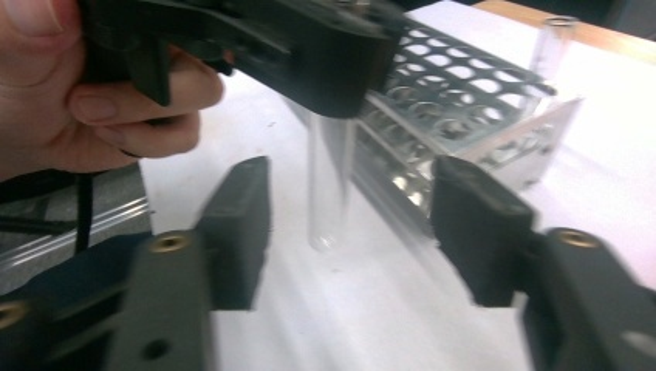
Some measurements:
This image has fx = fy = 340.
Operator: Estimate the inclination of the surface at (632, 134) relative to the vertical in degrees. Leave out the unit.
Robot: 90
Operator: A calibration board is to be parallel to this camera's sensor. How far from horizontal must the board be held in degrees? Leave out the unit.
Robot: 45
